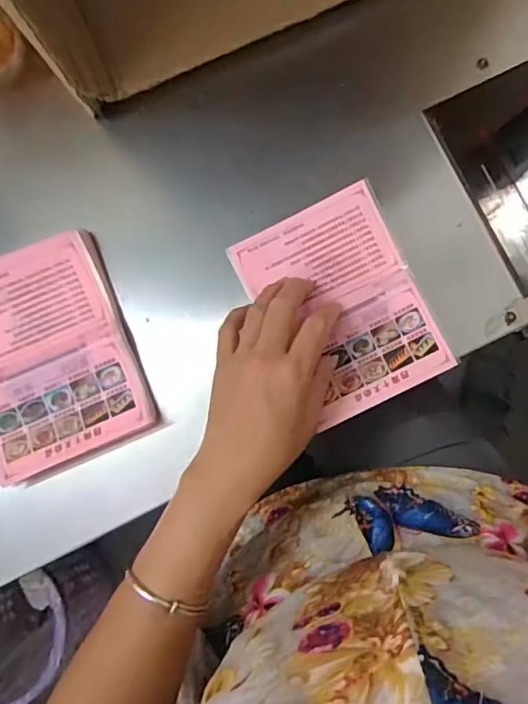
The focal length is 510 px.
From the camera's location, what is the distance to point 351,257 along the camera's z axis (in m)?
0.403

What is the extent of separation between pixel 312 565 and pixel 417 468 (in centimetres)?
12.4

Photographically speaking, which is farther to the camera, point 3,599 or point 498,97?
point 3,599

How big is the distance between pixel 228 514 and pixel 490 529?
200mm

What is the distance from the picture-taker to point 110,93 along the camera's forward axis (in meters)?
0.441

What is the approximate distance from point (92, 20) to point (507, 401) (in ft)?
2.955

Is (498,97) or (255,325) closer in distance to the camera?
(255,325)

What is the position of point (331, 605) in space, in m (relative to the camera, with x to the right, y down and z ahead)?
(0.041, 0.146, 0.283)

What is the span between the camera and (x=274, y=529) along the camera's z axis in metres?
0.426

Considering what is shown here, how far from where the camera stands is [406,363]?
38.0 centimetres

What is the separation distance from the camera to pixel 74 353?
0.410 meters

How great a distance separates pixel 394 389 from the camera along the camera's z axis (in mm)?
377

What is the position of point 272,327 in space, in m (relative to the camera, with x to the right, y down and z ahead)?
(0.010, -0.016, 0.356)

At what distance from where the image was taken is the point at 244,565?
1.361ft

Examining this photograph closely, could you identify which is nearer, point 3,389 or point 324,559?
point 324,559

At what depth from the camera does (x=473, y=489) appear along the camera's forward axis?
0.403 metres

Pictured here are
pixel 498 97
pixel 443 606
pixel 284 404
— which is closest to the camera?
pixel 443 606

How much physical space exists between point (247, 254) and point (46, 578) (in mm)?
742

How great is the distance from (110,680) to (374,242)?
0.350 meters

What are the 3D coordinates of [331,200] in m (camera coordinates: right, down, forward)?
(0.058, -0.118, 0.405)

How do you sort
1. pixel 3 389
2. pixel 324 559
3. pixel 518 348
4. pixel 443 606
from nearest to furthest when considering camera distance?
pixel 443 606 < pixel 324 559 < pixel 3 389 < pixel 518 348

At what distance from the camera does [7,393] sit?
41.3 centimetres

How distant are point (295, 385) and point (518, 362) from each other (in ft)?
2.634
